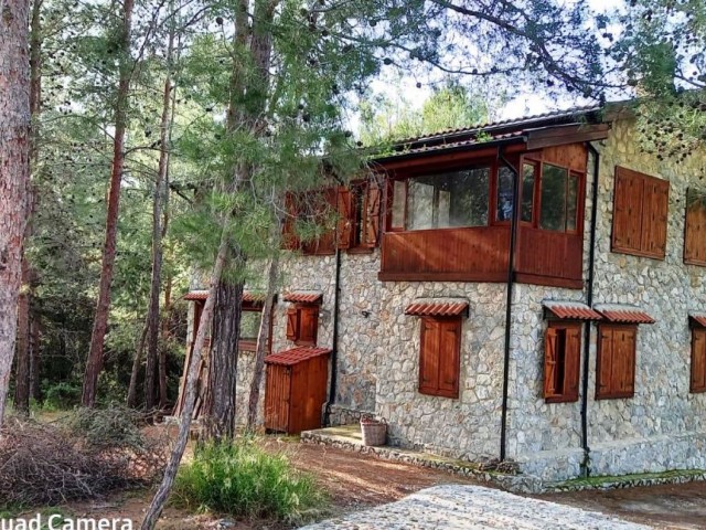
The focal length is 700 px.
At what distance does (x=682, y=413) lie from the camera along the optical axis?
44.9 ft

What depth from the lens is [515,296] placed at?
34.4 ft

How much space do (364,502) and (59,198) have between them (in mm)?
12925

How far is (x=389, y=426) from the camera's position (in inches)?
468

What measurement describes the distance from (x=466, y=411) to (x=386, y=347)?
6.43 ft

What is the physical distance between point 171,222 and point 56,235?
31.3ft

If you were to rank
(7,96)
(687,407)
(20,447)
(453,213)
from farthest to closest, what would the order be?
1. (687,407)
2. (453,213)
3. (20,447)
4. (7,96)

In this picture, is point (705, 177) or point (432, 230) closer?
point (432, 230)

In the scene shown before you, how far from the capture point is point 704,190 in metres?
14.2

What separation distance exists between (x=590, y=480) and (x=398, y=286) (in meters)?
4.42

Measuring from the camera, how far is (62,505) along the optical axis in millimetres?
6777

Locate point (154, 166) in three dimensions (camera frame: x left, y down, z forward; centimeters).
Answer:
(624, -311, 2191)

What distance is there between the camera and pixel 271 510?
677 cm

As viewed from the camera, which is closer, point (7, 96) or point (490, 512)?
point (7, 96)

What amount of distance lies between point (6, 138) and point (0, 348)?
1769 mm

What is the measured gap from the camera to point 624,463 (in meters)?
12.1

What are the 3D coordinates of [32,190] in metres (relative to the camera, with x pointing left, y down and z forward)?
(6.25, -1.45, 13.55)

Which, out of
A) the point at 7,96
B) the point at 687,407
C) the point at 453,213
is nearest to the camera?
the point at 7,96

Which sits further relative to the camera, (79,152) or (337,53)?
(79,152)

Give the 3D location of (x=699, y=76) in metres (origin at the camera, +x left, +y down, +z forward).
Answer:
(-3.54, -1.92, 7.11)

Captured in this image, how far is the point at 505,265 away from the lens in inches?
416

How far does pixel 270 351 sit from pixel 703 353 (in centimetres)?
899

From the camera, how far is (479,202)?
435 inches
